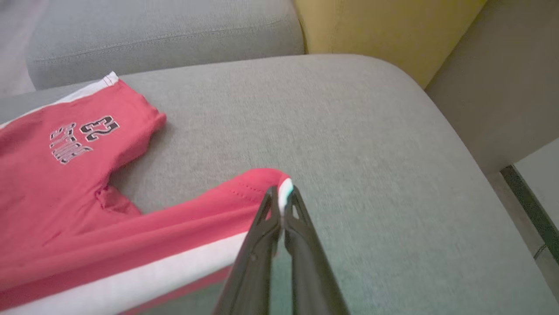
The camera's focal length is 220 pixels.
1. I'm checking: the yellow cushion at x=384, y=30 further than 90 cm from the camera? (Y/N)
N
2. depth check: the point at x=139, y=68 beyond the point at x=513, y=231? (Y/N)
Y
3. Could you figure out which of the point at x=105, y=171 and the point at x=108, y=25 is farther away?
The point at x=108, y=25
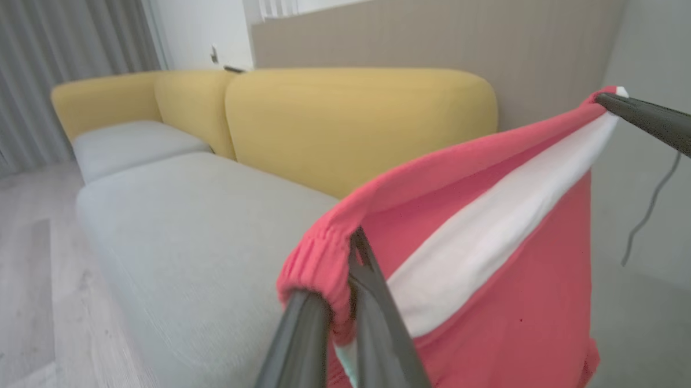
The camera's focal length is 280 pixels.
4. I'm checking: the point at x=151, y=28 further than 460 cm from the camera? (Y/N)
N
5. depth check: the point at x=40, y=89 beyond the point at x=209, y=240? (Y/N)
Y
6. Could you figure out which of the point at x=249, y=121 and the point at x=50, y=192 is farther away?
The point at x=50, y=192
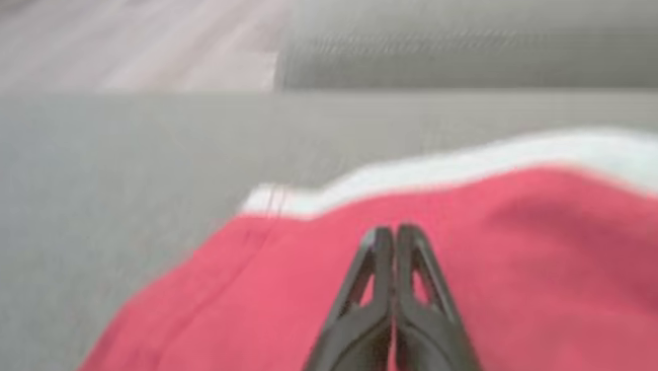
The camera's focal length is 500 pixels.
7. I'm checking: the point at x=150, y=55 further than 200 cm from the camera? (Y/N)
N
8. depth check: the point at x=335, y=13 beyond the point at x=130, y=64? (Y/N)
N
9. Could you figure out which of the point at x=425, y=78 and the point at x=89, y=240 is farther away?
The point at x=425, y=78
